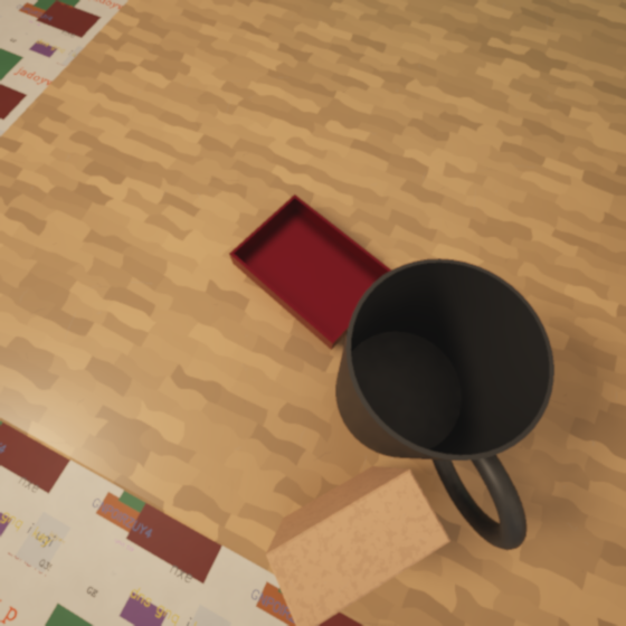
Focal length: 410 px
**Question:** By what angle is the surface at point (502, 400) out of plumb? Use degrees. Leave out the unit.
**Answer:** 1

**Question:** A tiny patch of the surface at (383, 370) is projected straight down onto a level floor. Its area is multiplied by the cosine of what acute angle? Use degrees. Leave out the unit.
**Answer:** 0

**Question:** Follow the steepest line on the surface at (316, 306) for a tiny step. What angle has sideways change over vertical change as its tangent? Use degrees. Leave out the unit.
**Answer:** 90

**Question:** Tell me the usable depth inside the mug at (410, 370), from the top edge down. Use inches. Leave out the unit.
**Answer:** 4

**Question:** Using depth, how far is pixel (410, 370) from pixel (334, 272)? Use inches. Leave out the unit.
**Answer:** 3

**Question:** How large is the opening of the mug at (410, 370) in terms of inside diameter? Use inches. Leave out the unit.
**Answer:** 3

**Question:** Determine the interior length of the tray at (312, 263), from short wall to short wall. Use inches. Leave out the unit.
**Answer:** 3

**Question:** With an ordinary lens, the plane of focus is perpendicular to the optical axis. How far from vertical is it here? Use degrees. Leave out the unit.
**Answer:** 70

